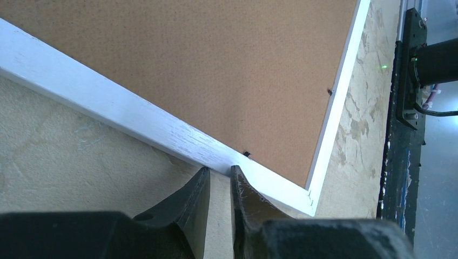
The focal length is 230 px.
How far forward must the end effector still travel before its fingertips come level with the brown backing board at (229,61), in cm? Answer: 7.5 cm
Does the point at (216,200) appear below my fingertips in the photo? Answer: yes
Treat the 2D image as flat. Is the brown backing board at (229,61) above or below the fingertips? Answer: above
